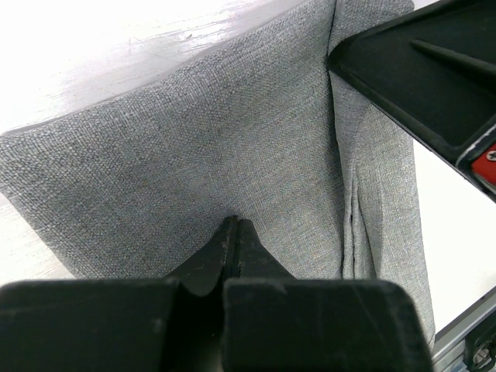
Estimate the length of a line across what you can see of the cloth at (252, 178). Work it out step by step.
Actual size ≈ 19.2 cm
Edge pixels: (5, 195), (414, 167)
Apparent size = sqrt((414 - 5)^2 + (195 - 167)^2) = 410 px
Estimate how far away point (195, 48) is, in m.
0.12
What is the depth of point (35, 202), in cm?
10.7
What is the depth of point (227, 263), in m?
0.09
